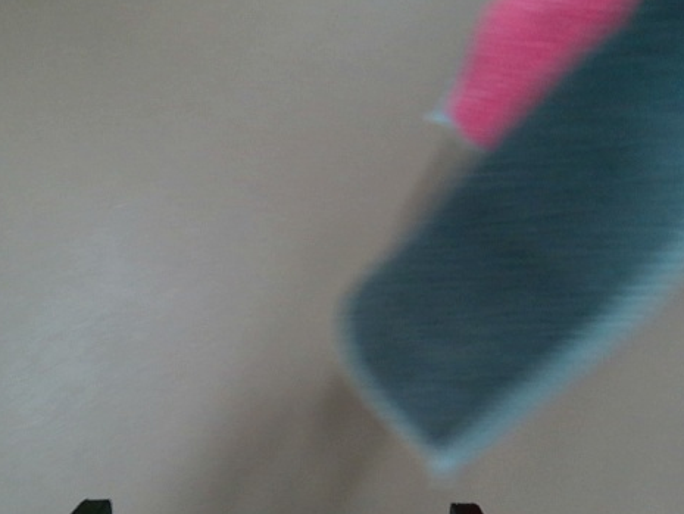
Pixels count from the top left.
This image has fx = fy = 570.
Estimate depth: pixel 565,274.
18 cm.
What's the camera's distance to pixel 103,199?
37 cm.
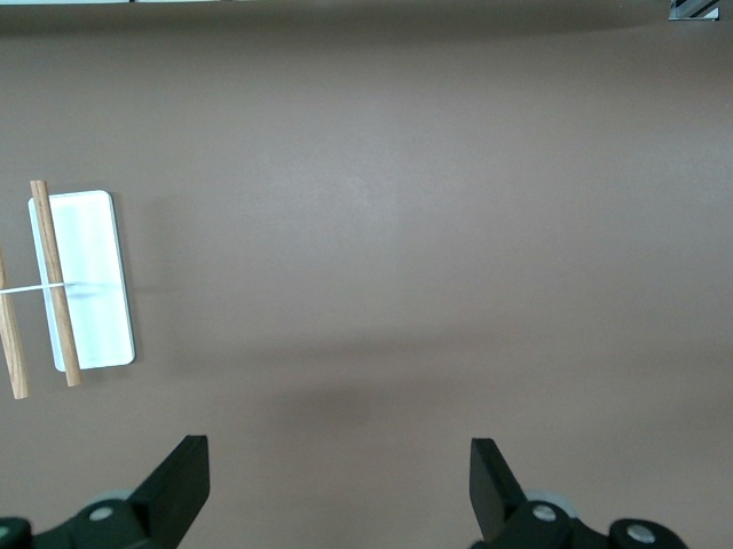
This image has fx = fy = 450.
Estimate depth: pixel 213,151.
59 cm.
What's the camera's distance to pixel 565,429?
65 cm.
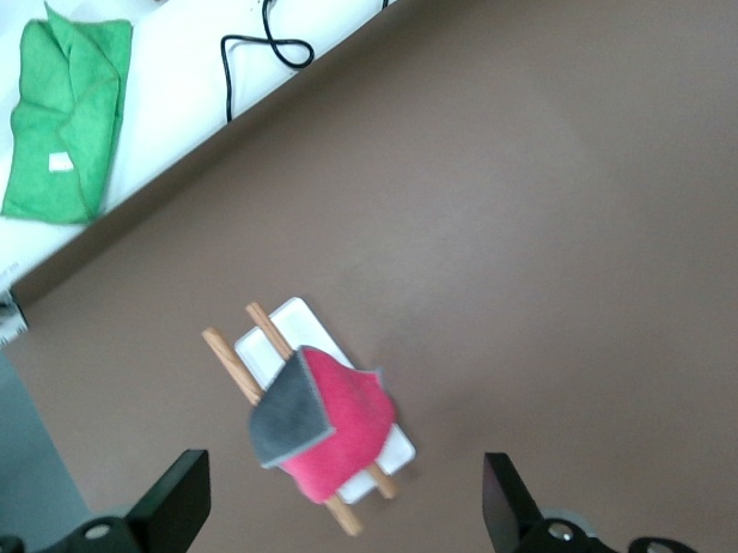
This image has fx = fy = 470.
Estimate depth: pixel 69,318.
61 cm.
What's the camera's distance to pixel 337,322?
57 cm.
